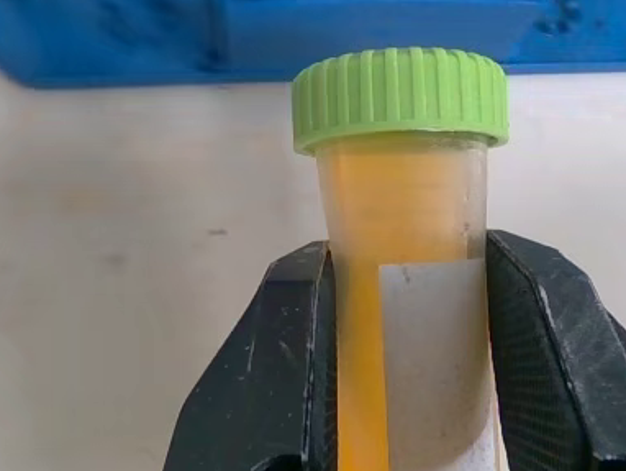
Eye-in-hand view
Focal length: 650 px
How far off is the surface at [66, 84] from whoever took this picture in mm? Answer: approx. 150 millimeters
Which is the more faraway one, the surface at [459, 302] or the surface at [579, 373]? Answer: the surface at [459, 302]
Depth estimate for the surface at [143, 73], please. I need it in mm. Answer: approx. 152 millimeters
what is distance between the surface at [354, 324] and the surface at [143, 73]
I need it in mm. Answer: approx. 91 millimeters
Guess how far the surface at [480, 120] is from the lens. I need it in mm. Answer: approx. 88 millimeters
How far from the surface at [579, 373] is the surface at [66, 84] in mm? Answer: approx. 129 millimeters
